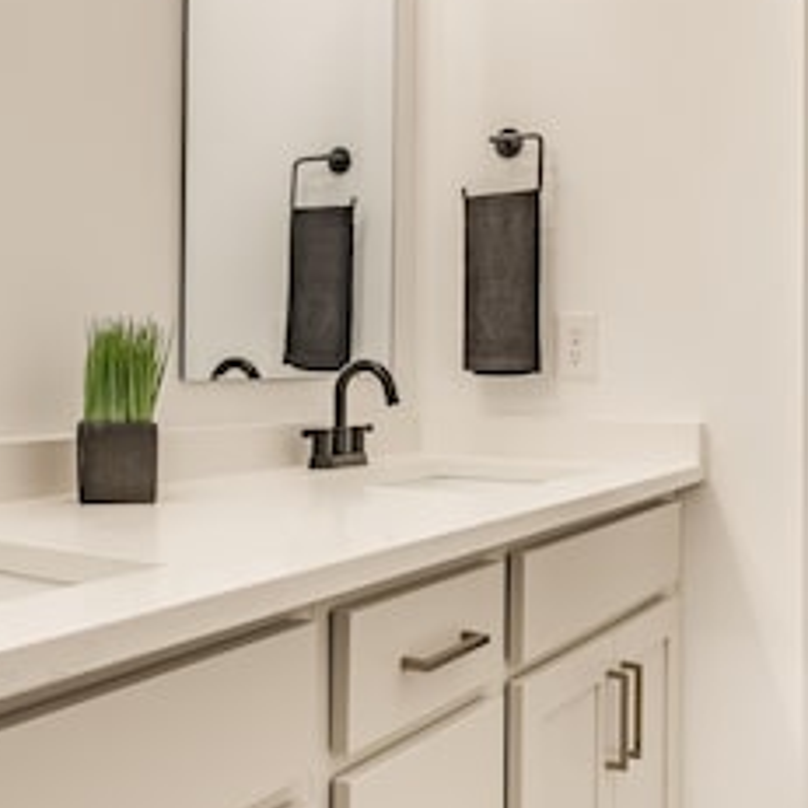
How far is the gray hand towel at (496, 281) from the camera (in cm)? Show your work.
Endpoints: (502, 192), (501, 376)
True span: about 32.7 cm
Span in pixels = sqrt((502 - 501)^2 + (376 - 192)^2) = 184 px
Focal length: about 1180 px
Depth = focal length * true span / span in pixels = 1180 * 32.7 / 184 = 209.7 cm
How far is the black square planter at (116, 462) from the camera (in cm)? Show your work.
Endpoints: (116, 421), (116, 505)
True span: about 10.3 cm
Span in pixels = 505 - 421 = 84 px
Depth = focal length * true span / span in pixels = 1180 * 10.3 / 84 = 144.7 cm
